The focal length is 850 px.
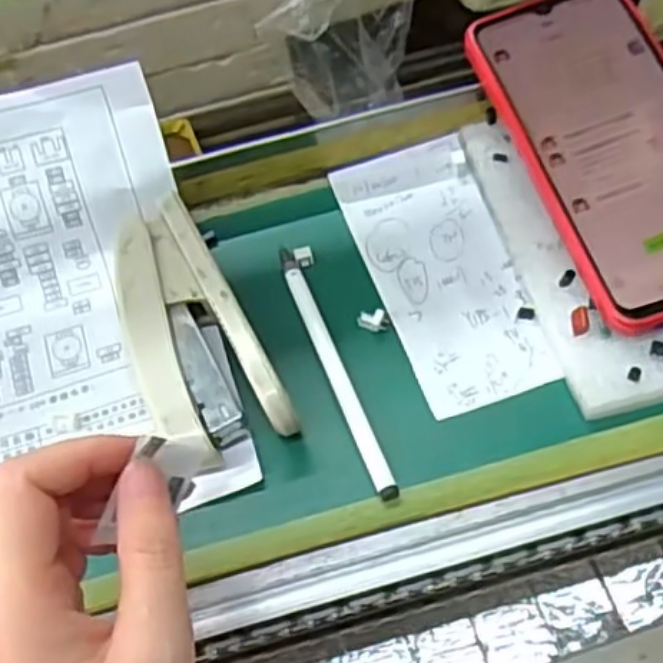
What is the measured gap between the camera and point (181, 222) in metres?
0.359

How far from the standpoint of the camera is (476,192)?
1.305 ft

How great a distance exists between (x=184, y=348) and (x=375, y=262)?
97 millimetres

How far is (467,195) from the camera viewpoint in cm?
39.8

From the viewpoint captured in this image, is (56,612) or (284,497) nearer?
(56,612)

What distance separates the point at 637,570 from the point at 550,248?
0.164 m

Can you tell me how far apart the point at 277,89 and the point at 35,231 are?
0.693 ft

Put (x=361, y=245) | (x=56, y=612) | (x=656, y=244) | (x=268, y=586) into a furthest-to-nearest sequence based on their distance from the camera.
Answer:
1. (x=361, y=245)
2. (x=656, y=244)
3. (x=268, y=586)
4. (x=56, y=612)

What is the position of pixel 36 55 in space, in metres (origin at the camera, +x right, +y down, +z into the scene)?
(-0.162, -0.152, 0.477)

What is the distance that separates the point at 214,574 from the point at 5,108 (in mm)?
221

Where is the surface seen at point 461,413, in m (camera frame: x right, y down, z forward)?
(0.053, 0.033, 0.340)

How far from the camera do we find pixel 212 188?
39.8 centimetres

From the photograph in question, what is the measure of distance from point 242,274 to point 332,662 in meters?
0.188

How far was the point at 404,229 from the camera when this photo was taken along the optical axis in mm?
391

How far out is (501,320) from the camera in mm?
360

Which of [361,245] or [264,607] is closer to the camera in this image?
[264,607]

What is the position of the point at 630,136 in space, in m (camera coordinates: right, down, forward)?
(0.127, -0.082, 0.362)

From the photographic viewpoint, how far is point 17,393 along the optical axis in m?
0.362

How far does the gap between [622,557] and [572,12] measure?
25.7 centimetres

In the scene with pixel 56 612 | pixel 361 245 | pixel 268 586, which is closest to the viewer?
pixel 56 612

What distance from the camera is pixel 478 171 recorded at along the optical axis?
396mm

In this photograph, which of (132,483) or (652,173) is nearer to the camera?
(132,483)

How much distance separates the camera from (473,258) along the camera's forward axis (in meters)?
0.379
